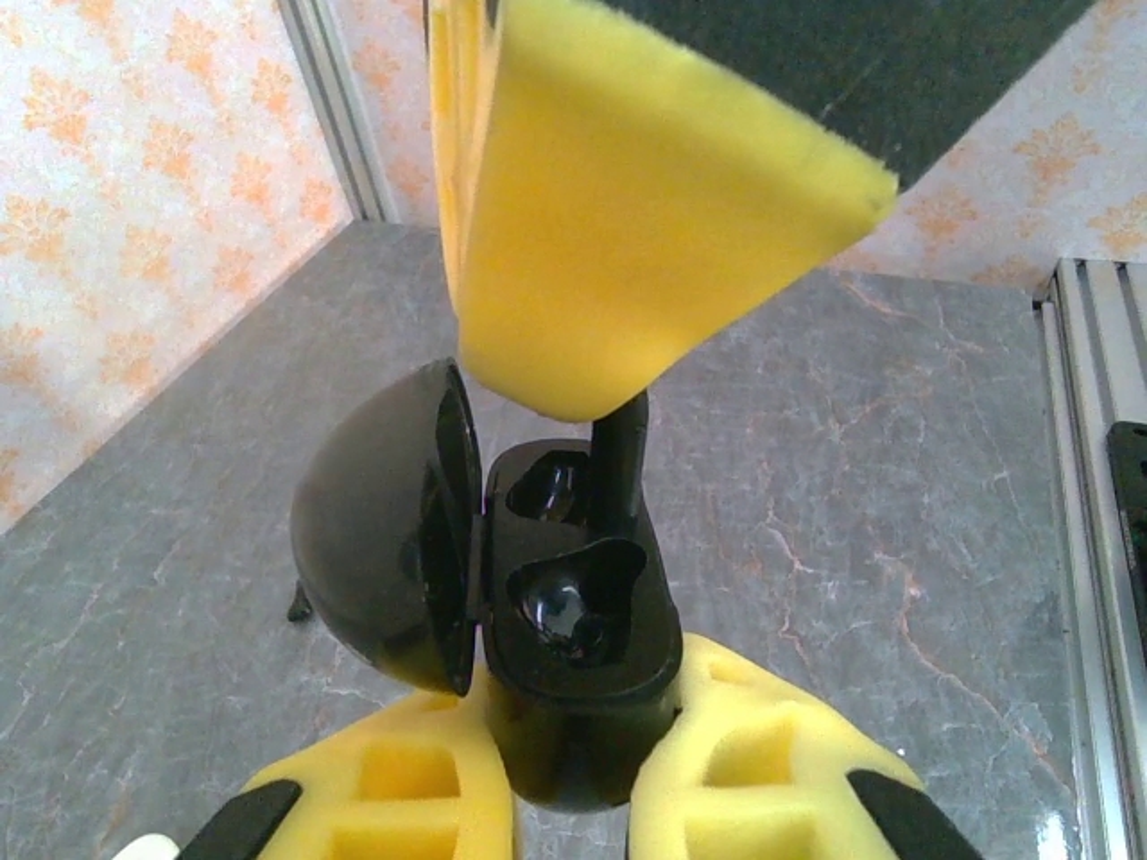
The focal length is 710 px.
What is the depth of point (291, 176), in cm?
75.2
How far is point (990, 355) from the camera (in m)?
0.54
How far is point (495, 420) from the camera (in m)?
0.55
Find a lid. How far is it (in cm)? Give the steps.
Location: (388, 500)
Edges: (291, 519), (470, 528)
Span in the image = √((470 − 291)² + (528 − 519)²) = 179 px
Real span ≈ 2.0 cm
Depth = focal length × real span ÷ span in the image = 710 × 2.0 ÷ 179 = 7.9 cm
